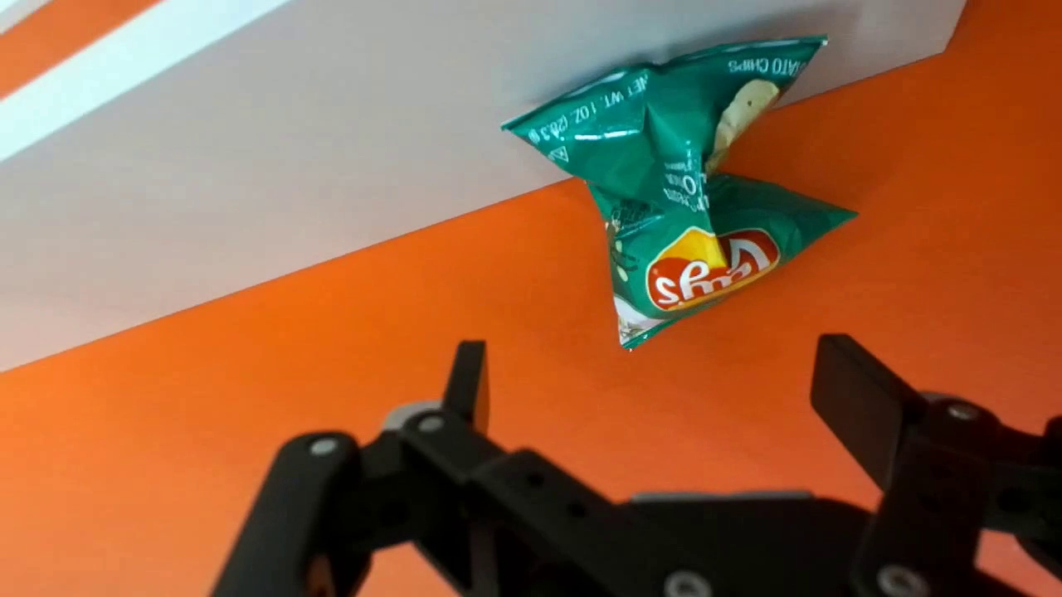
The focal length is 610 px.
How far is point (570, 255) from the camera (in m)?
0.350
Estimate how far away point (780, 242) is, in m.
0.252
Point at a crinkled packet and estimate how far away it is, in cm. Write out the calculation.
Position in the image: (706, 226)
Opposite edges: (654, 65), (767, 271)
Apparent size = √((767 − 654)² + (271 − 65)²) = 235 px
Physical size ≈ 9.6 cm
Depth = focal length × physical size ÷ apparent size = 610 × 9.6 ÷ 235 = 24.9 cm
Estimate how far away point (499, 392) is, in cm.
35.6
